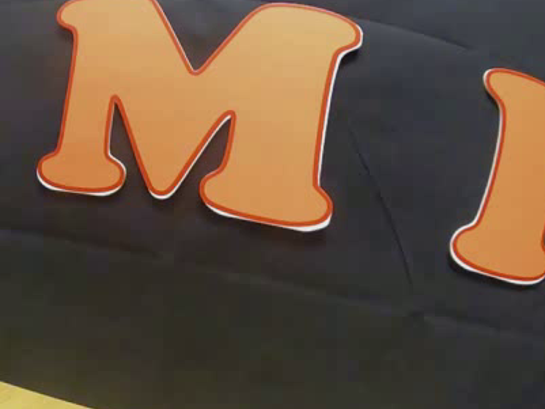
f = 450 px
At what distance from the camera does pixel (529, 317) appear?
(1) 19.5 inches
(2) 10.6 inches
1

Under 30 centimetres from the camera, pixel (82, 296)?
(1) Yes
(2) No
2

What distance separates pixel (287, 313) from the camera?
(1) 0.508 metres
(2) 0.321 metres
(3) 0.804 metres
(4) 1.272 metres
1

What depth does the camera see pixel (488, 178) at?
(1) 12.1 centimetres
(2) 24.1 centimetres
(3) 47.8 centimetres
3

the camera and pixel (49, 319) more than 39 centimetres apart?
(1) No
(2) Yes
2

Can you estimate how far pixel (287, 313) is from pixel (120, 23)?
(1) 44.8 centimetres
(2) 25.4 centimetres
1

